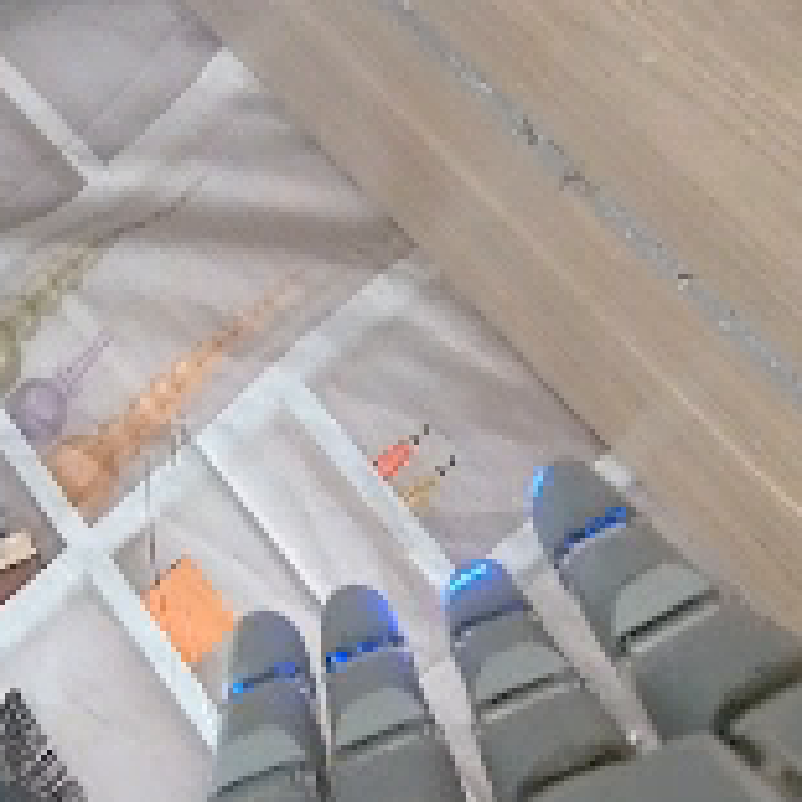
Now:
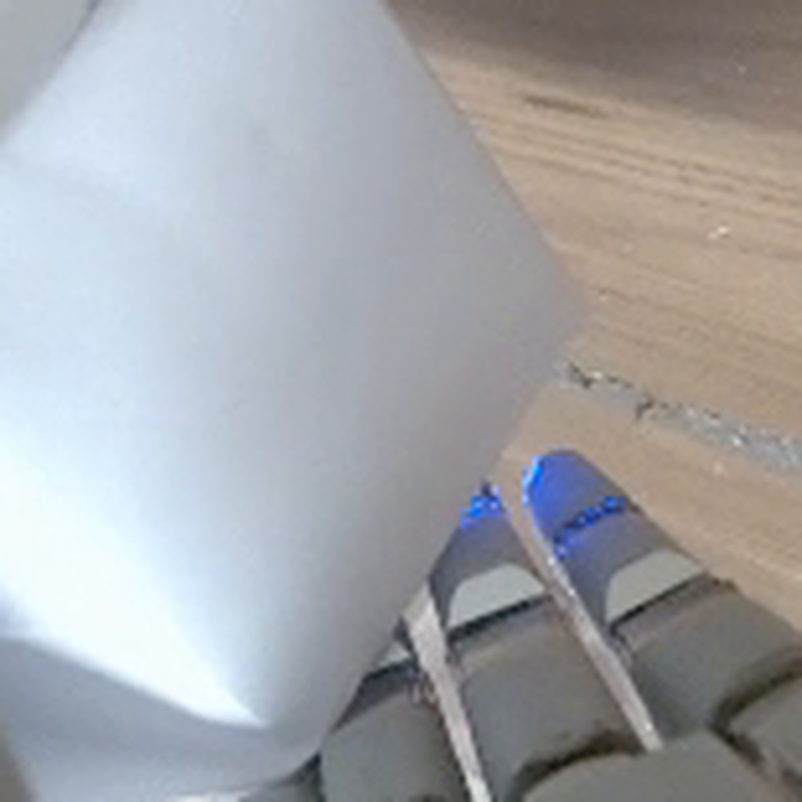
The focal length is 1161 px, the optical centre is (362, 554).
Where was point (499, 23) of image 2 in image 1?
out of view
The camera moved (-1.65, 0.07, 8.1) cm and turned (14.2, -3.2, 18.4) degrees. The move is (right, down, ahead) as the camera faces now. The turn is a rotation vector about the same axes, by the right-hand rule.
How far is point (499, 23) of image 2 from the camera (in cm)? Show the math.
In image 1: out of view, so can't triangulate
Depth by eye ≈ 25.8 cm
